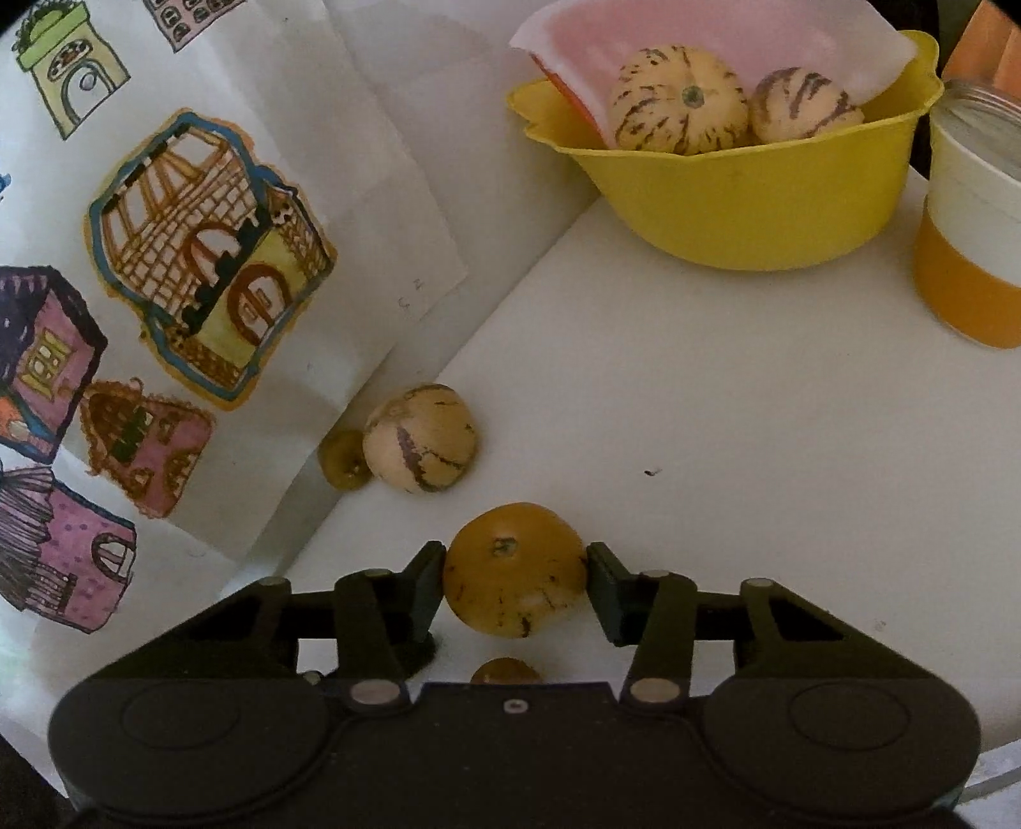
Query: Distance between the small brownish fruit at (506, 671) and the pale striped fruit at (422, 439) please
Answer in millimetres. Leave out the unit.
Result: 95
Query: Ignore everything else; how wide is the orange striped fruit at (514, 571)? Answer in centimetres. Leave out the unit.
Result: 4.2
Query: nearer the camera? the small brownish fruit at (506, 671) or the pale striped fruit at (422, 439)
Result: small brownish fruit
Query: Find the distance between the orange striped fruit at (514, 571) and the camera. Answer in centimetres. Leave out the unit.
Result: 12.4
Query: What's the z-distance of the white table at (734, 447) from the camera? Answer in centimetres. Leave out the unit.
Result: 17.0
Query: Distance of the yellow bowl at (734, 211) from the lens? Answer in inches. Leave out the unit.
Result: 6.1
